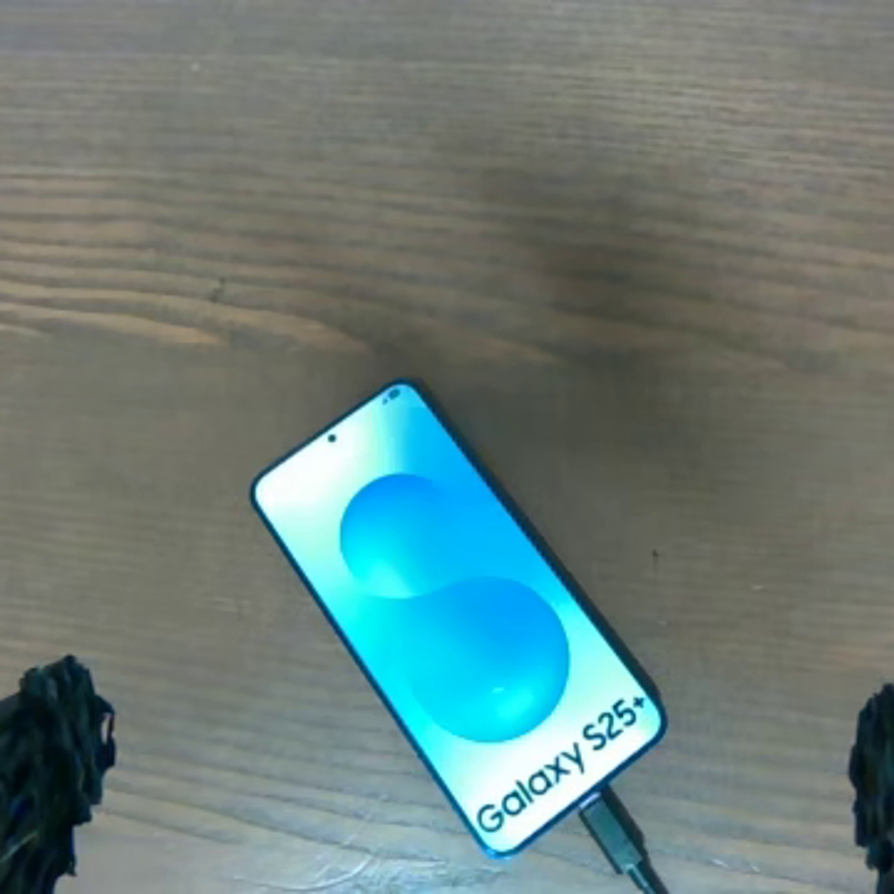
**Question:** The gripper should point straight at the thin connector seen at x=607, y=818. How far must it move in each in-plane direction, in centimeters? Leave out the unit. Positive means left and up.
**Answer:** [-4.3, -15.1]

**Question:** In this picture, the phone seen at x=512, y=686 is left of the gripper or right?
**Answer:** right

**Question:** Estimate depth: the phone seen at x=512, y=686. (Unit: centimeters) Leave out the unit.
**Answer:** 26.8

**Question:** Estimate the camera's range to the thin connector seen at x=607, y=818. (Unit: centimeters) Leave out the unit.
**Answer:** 26.2

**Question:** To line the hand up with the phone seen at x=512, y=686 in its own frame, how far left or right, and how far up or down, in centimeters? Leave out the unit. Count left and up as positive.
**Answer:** [-1.2, -11.7]

